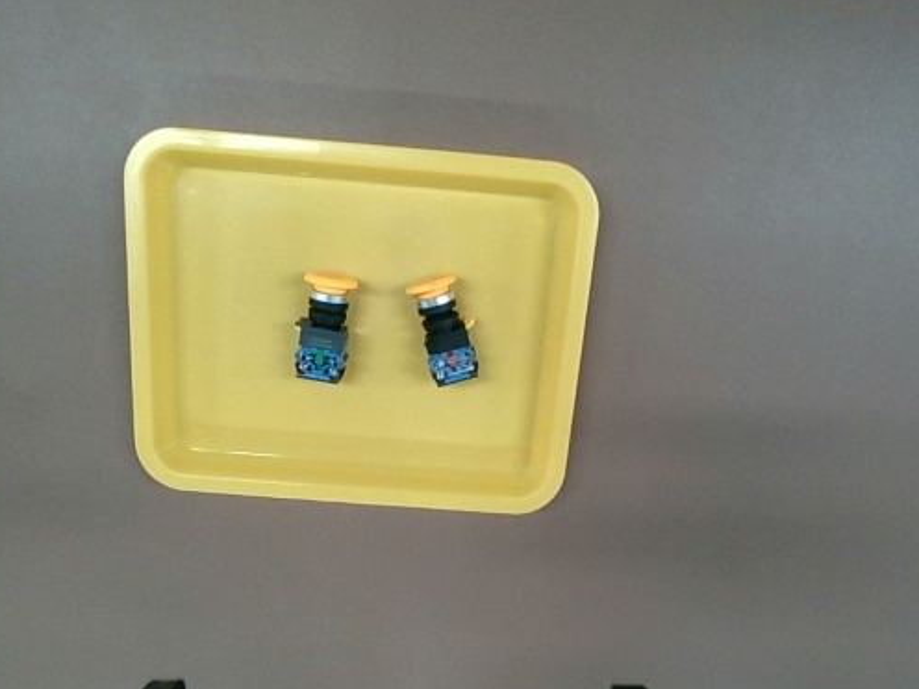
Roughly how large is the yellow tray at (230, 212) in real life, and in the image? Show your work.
True size ~ 33.1 cm
Opposite edges: (130, 304), (581, 343)
Size in the image = sqrt((581 - 130)**2 + (343 - 304)**2) = 453 px
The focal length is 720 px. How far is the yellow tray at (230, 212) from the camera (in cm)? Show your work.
Distance = focal length * true size / size in the image = 720 * 33.1 / 453 = 52.6 cm
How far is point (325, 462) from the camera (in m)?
0.582
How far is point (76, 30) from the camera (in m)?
0.492
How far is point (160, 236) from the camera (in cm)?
52.0
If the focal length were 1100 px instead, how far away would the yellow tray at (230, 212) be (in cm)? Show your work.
Distance = focal length * true size / size in the image = 1100 * 33.1 / 453 = 80.4 cm
